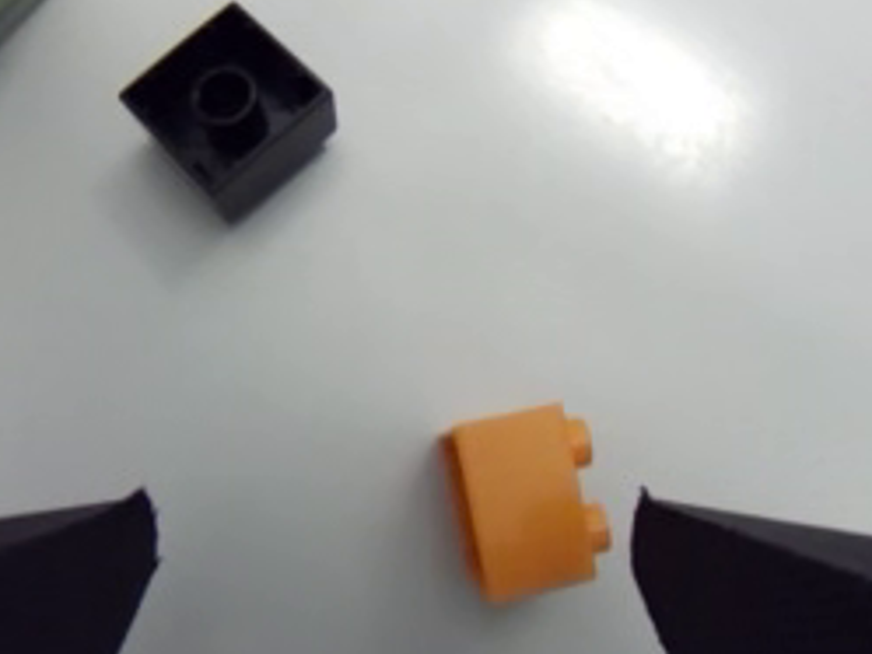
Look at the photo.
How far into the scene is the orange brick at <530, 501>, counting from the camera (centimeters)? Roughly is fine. Approximately 13 cm.
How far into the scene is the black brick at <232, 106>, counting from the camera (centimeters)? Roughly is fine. Approximately 16 cm.
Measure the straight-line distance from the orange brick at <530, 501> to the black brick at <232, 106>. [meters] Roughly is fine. Approximately 0.10 m.
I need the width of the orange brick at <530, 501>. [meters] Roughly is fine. Approximately 0.02 m.
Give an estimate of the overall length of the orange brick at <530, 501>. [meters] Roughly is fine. Approximately 0.03 m.
